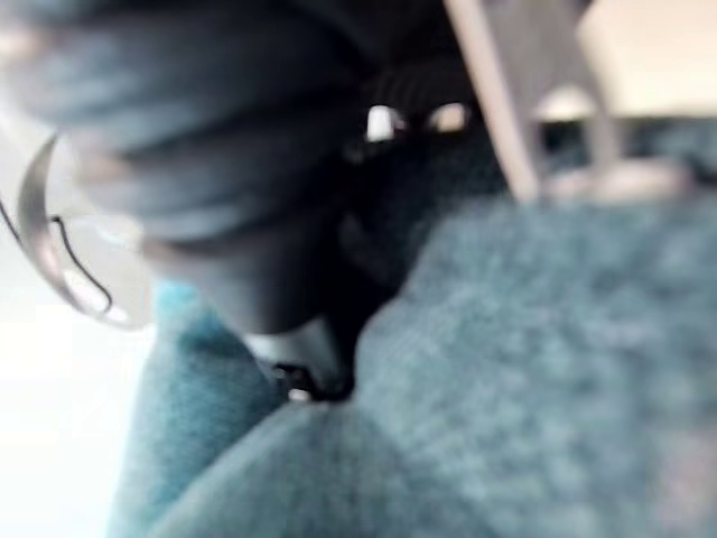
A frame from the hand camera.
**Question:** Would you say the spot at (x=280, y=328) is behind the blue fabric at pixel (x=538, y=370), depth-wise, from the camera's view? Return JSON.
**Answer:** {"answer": true}

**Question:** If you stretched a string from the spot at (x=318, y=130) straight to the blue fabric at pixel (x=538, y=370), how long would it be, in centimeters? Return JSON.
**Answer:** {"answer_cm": 4.9}

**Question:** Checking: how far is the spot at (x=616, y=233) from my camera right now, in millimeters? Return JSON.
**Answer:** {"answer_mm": 46}

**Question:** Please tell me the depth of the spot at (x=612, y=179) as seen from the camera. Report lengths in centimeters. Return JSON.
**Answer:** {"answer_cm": 4.8}

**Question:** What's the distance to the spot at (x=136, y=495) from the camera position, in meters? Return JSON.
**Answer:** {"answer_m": 0.072}

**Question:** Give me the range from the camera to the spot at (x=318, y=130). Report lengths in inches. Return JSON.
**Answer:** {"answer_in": 2.2}

